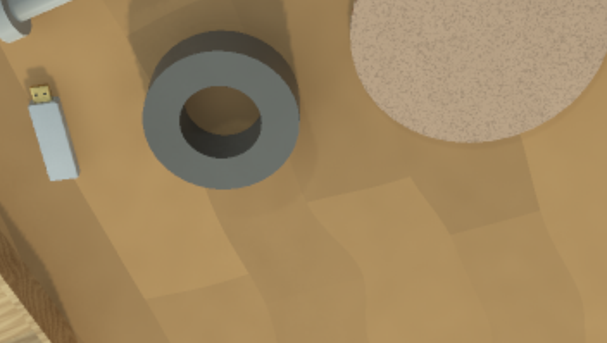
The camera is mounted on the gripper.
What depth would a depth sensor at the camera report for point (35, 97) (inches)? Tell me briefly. Maybe 16.8 inches.
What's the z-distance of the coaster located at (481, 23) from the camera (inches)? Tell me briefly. 16.2 inches, roughly.
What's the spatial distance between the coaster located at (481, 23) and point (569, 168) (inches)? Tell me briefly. Looks like 3.0 inches.
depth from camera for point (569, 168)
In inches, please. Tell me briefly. Around 17.6 inches.
